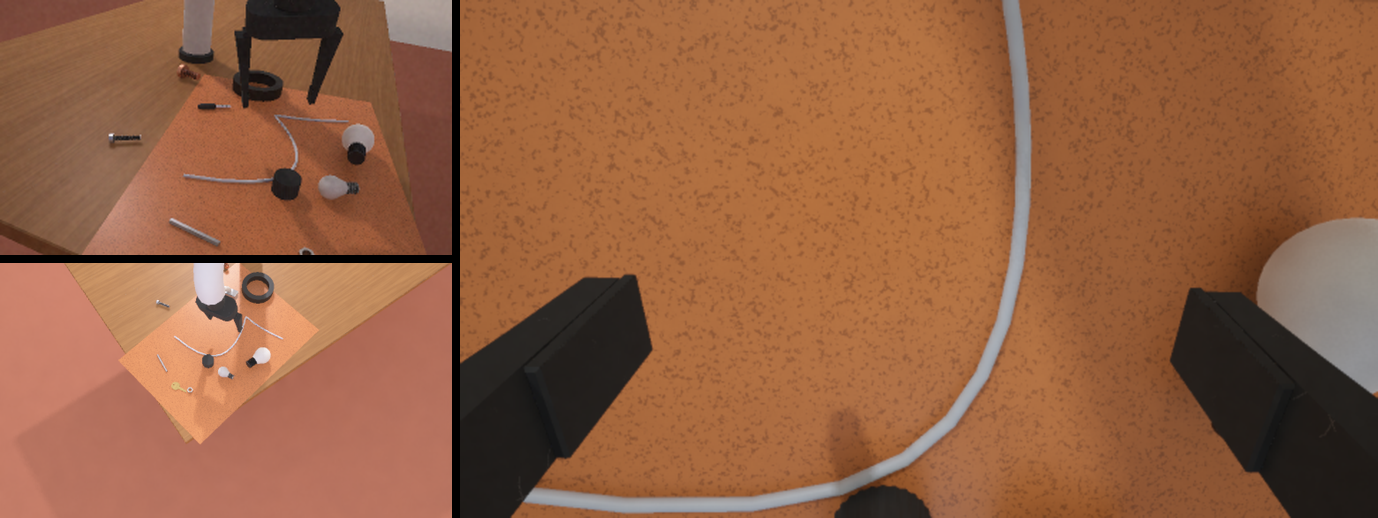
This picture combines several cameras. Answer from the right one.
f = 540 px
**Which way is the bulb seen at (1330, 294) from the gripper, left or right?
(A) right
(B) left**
(A)

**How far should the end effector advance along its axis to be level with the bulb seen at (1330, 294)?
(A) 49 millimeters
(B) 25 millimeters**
(A)

